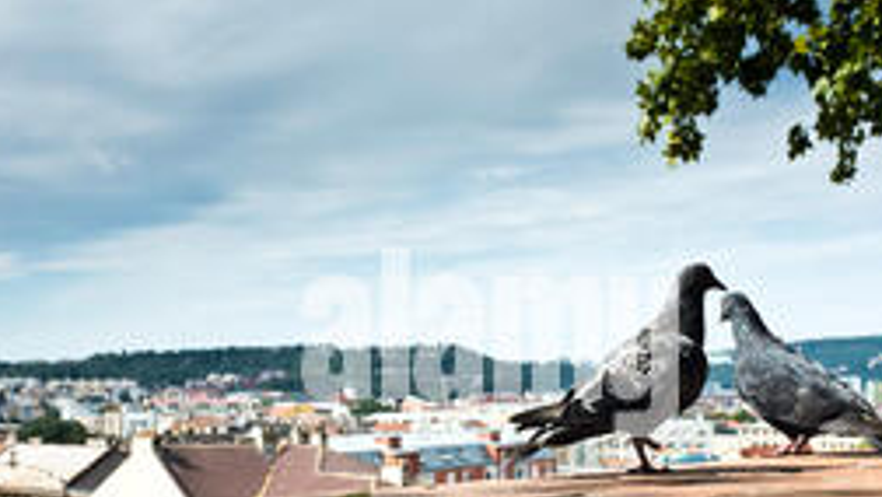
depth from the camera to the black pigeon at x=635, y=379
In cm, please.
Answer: 132.1 centimetres.
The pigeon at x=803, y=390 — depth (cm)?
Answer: 151.0 centimetres.
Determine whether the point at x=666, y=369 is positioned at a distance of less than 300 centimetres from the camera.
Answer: Yep.
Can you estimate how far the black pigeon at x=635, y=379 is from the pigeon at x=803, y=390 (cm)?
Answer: 29.8 centimetres.
